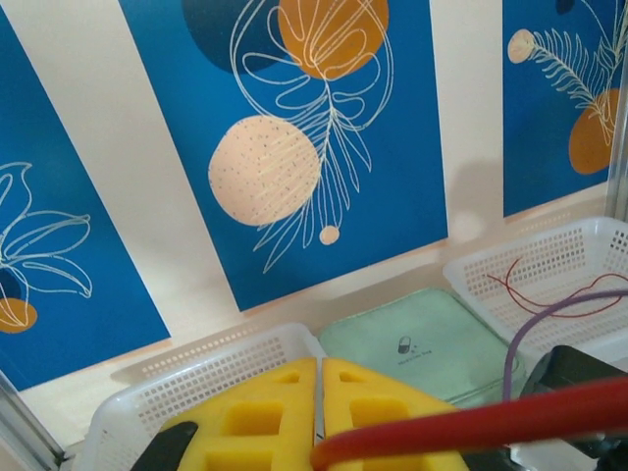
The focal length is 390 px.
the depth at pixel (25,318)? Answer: 58.0 cm
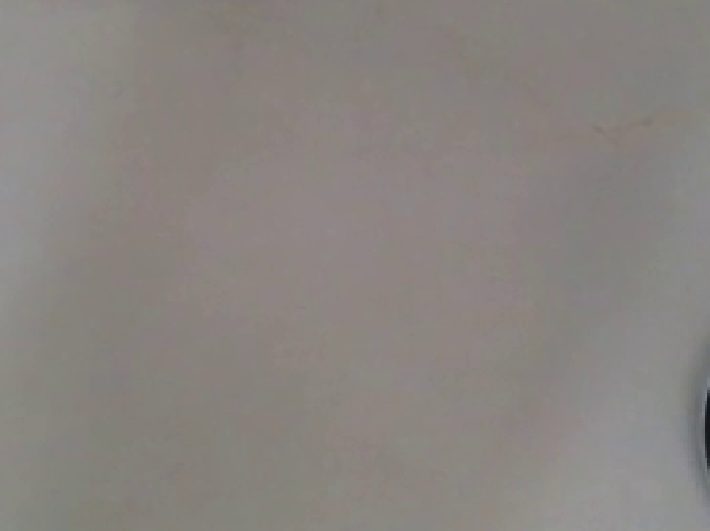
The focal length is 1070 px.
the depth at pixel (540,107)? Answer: 25.4 cm
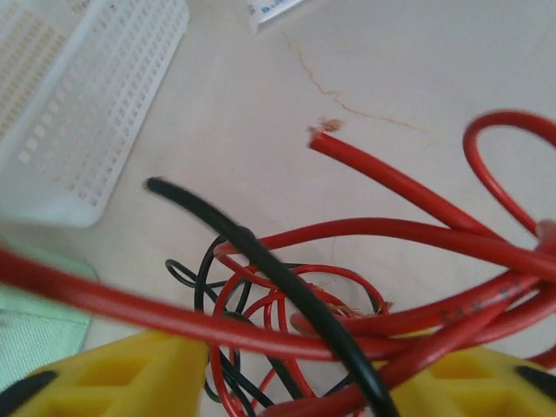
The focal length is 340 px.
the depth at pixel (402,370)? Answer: 6.4 cm
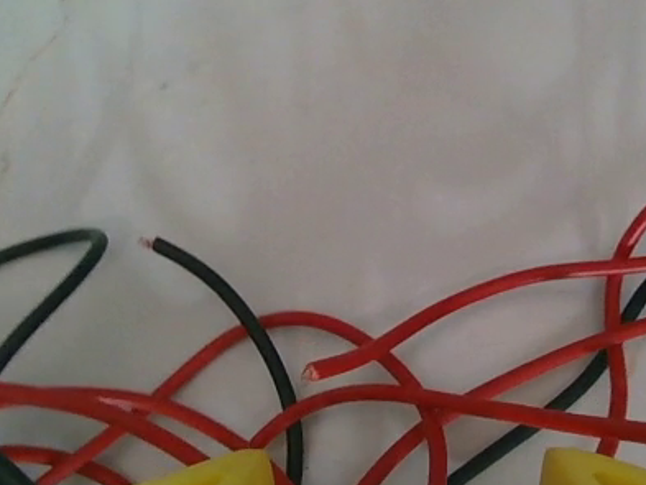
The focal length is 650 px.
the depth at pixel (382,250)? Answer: 14.6 cm
